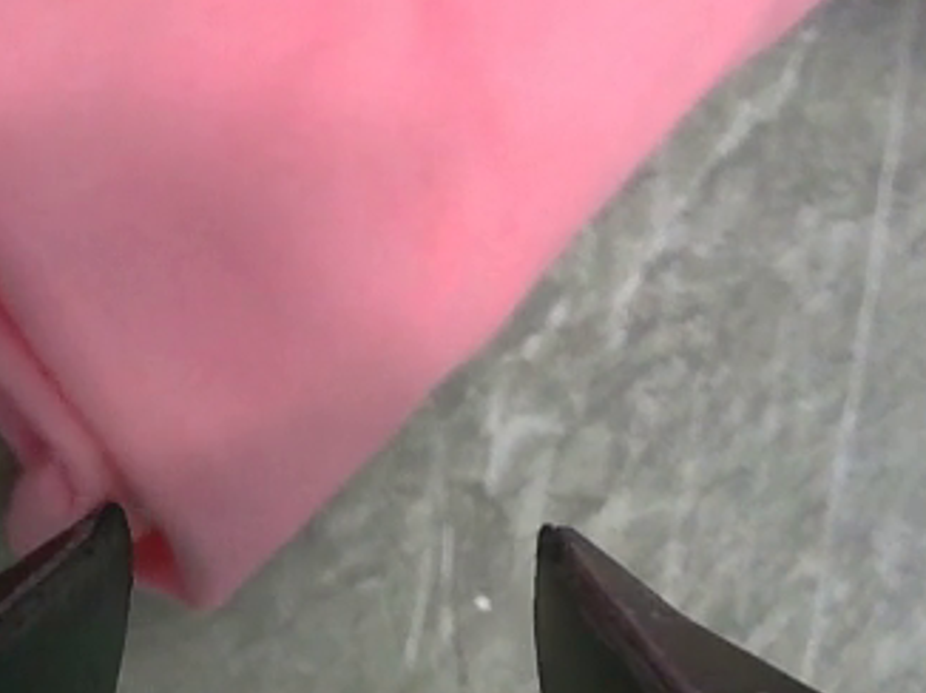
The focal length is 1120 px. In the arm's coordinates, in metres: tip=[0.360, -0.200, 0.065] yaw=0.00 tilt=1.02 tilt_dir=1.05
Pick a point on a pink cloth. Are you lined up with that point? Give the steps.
Pink cloth: at (211, 63)
Spot straight below the gripper: (262, 530)
Error right in the picture ≈ -0.007 m
Error up in the picture ≈ 0.066 m
Picture right, in the arm's axes = (cos(yaw), sin(yaw)) = (cos(0.00), sin(0.00)) = (1.000, 0.000)
Picture up, in the arm's axes = (-sin(yaw), cos(yaw)) = (0.000, 1.000)
Move = error right · picture right + error up · picture up = -0.007 · (1.000, 0.000) + 0.066 · (0.000, 1.000) = (-0.007, 0.066) m
Goal = tip + move = (0.360, -0.200) + (-0.007, 0.066) = (0.353, -0.134) m
Distance to move = √((-0.007)² + 0.066²) = 0.066 m
Lined up (within 0.02 m)? 0.066 ≥ 0.02, so no
